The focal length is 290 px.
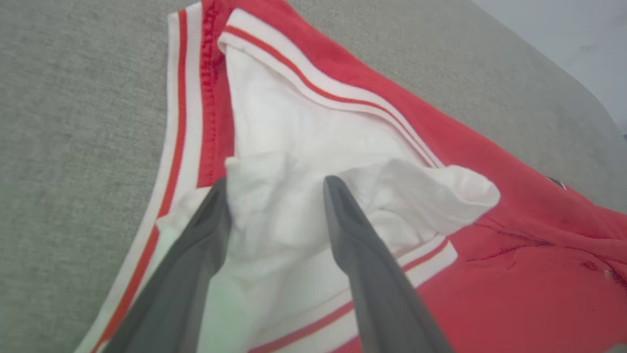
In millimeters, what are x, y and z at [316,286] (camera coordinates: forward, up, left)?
(123, -45, -1)

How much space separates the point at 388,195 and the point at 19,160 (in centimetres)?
13.9

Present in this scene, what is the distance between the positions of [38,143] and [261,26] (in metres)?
0.105

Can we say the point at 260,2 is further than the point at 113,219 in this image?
Yes

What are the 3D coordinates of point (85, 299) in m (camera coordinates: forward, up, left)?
(0.089, -0.041, 0.075)

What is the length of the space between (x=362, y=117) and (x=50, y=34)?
0.486 feet

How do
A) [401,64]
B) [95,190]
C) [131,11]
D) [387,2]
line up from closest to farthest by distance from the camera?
1. [95,190]
2. [131,11]
3. [401,64]
4. [387,2]

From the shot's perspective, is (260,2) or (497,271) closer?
(260,2)

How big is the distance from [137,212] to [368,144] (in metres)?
0.112

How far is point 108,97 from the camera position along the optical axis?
0.358ft

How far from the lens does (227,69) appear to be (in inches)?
5.20

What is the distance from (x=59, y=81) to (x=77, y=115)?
0.016 meters

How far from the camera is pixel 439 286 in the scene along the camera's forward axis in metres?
0.160

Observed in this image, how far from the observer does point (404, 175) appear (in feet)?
0.405

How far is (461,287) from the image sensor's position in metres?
0.169

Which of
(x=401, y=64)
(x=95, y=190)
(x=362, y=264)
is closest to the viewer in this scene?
(x=362, y=264)

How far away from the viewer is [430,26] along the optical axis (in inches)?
10.42

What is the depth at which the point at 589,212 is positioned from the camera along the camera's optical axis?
0.743ft

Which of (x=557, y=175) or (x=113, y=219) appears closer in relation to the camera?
(x=113, y=219)

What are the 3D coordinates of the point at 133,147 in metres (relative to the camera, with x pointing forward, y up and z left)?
(0.109, 0.012, 0.072)

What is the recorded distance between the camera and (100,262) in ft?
0.308

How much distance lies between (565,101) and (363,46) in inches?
12.76

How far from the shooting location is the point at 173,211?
0.353 feet
